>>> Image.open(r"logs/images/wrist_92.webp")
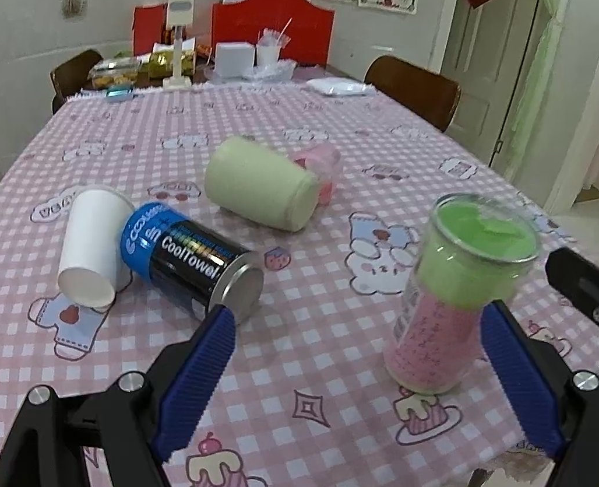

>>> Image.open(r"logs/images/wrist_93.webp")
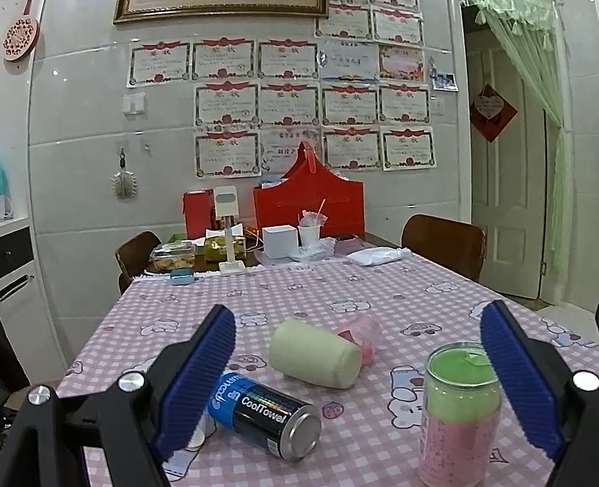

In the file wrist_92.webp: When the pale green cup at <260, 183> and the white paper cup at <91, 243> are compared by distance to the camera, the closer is the white paper cup.
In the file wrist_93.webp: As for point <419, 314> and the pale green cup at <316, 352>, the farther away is point <419, 314>.
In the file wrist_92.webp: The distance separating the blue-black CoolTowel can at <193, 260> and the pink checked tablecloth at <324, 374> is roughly 12.1 cm.
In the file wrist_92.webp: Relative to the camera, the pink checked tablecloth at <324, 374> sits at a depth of 24.8 cm.
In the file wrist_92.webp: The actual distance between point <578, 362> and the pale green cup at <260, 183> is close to 35.1 cm.
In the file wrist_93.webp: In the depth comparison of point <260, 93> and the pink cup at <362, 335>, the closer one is the pink cup at <362, 335>.
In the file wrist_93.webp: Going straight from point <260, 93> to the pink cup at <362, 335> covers 120.4 cm.
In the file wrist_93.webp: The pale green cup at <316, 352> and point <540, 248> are 227.1 cm apart.
